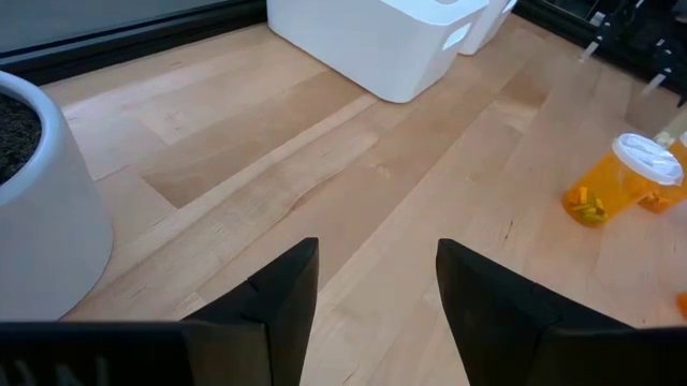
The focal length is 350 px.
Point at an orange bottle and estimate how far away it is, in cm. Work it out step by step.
Pixel: (638, 167)
Edges: (605, 155), (632, 204)
Size in pixels = √((632 − 605)² + (204 − 155)²) = 56 px
True size ≈ 4.1 cm
Depth = focal length × true size / size in pixels = 350 × 4.1 / 56 = 25.6 cm
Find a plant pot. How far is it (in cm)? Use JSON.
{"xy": [56, 225], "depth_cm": 12.7}
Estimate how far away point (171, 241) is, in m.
0.18
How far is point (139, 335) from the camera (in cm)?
3.4
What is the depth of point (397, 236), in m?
0.23
